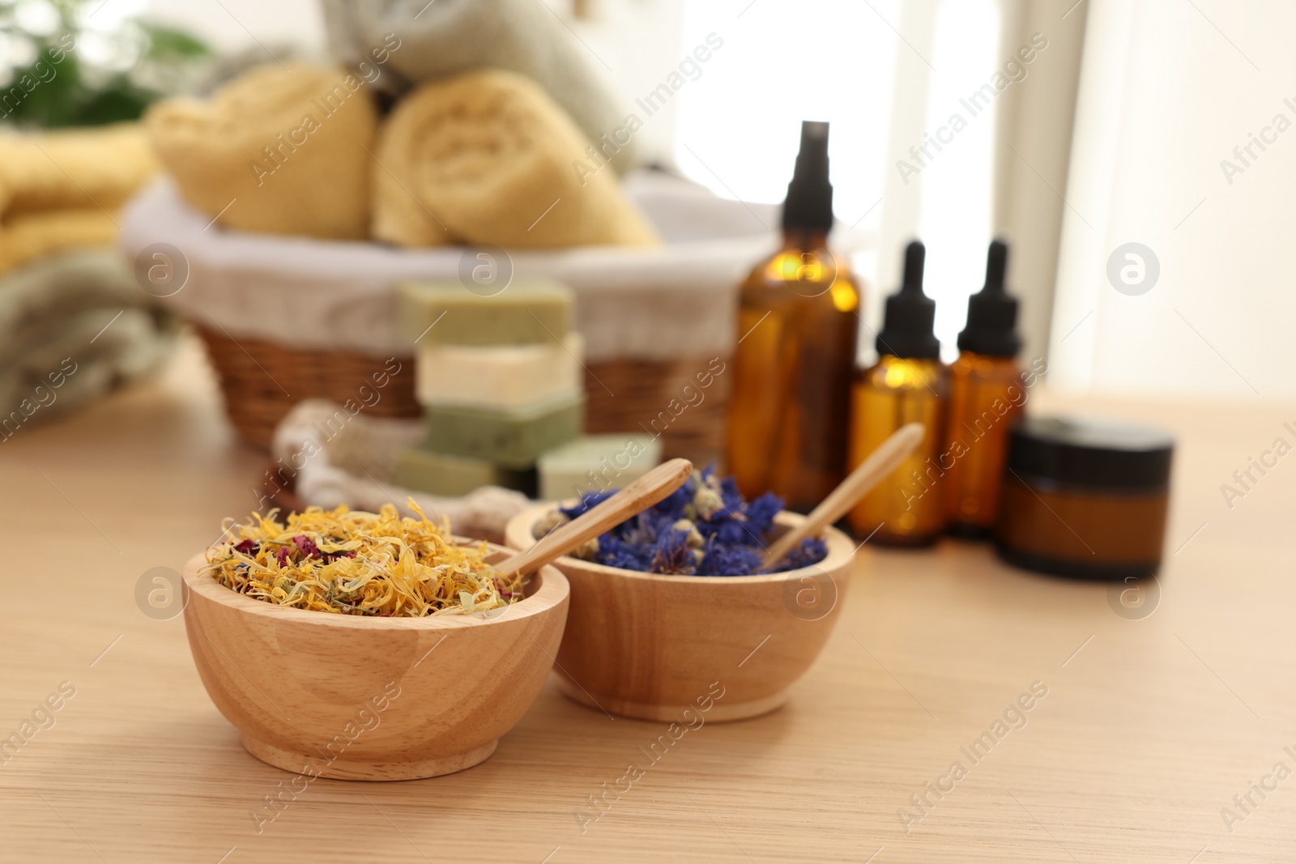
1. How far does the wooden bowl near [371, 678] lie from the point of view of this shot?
53.5 cm
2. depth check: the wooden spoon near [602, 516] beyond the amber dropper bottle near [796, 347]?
no
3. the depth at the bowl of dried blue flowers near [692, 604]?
58.5 cm
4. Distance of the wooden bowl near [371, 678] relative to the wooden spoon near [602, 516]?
9.2 cm
